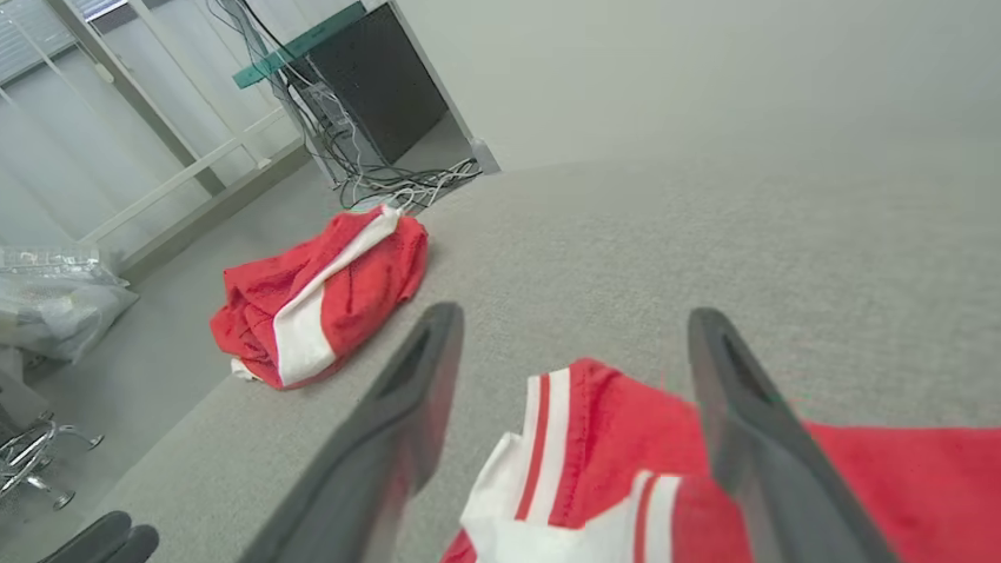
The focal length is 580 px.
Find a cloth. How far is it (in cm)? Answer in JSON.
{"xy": [310, 299], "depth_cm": 36.7}
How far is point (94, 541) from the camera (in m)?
0.172
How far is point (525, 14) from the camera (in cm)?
79.4
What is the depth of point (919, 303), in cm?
21.4
